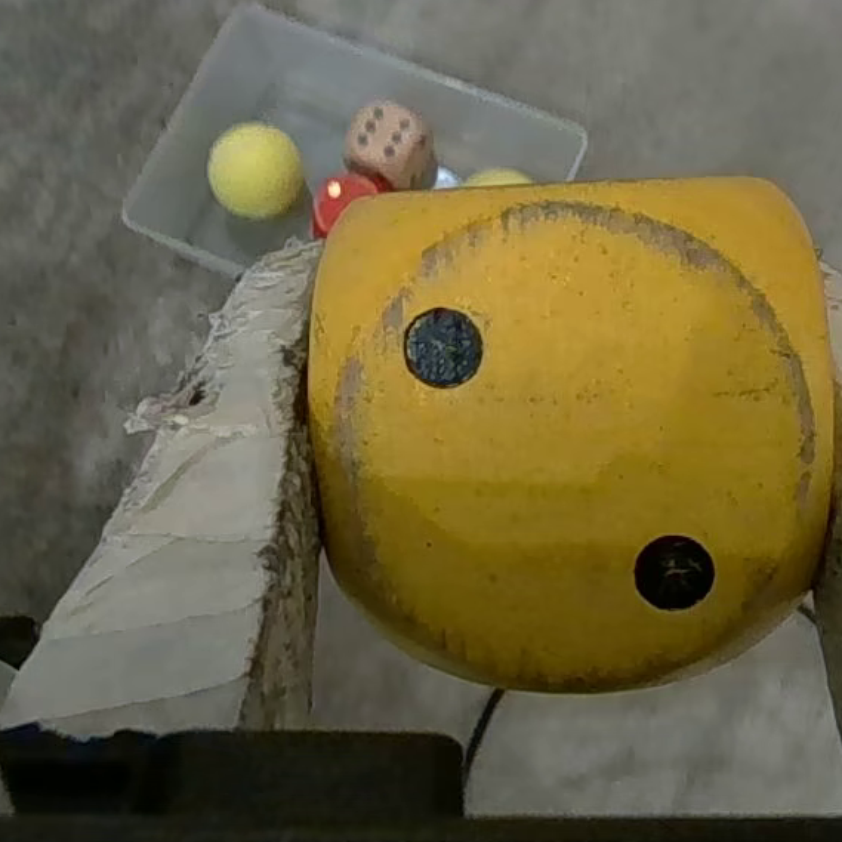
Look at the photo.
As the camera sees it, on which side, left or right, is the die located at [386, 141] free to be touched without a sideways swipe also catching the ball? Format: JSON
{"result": "right"}

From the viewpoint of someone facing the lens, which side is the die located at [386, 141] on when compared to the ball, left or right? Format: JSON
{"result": "left"}

